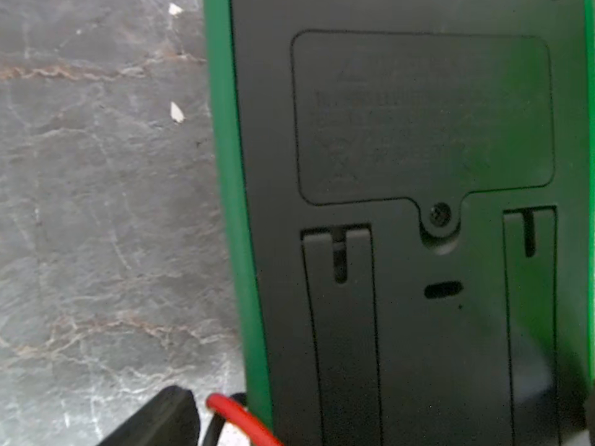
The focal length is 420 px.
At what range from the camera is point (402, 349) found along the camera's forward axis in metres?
0.08

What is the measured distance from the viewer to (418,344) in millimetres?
84

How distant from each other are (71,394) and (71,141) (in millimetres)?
60

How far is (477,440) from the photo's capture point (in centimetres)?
8.6

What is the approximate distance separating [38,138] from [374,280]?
89mm

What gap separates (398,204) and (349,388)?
0.04m

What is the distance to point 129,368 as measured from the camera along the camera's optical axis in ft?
0.41

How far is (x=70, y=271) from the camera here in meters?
0.12

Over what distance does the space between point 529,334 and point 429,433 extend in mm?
28

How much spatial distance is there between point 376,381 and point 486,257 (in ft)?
0.11

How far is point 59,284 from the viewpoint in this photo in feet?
0.40

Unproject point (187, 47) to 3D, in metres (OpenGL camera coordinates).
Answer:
(-0.026, 0.042, -0.111)

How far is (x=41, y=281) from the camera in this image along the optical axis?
0.398 feet

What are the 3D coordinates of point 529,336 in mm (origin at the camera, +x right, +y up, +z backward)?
(50, -23, -84)

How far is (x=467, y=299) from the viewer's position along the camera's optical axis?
0.08 meters

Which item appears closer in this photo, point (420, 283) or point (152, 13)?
point (420, 283)

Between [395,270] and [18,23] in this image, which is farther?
[18,23]

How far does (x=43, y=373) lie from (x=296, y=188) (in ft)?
0.28

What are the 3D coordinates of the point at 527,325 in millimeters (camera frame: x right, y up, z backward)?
(50, -21, -84)

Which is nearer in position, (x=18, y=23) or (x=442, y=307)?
(x=442, y=307)

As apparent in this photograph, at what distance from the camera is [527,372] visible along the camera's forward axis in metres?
0.09
